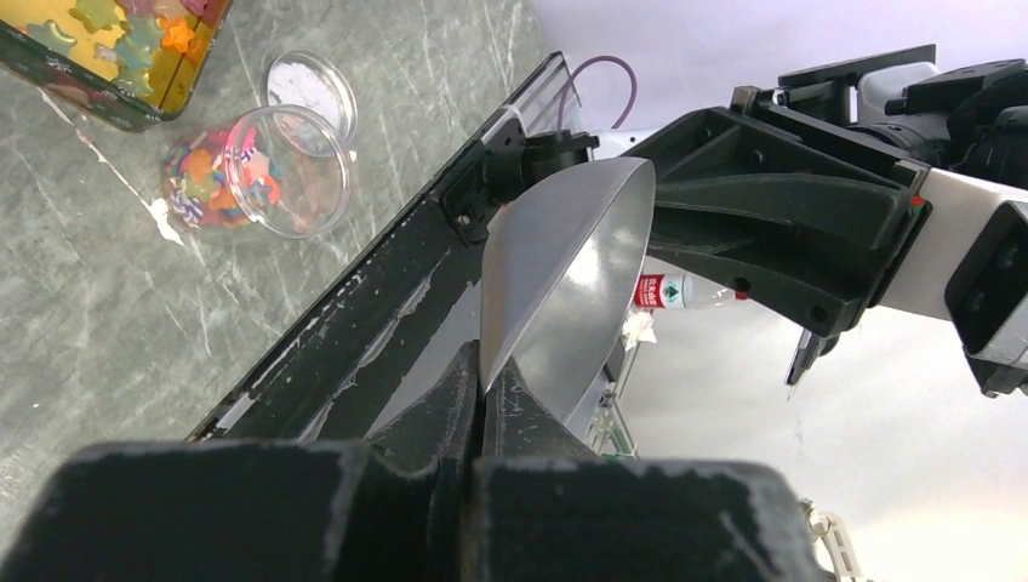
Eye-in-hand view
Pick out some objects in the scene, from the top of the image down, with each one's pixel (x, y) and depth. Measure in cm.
- clear round lid: [306, 79]; 44.3 cm
- clear round lid: [286, 169]; 42.5 cm
- clear plastic jar: [281, 170]; 42.2 cm

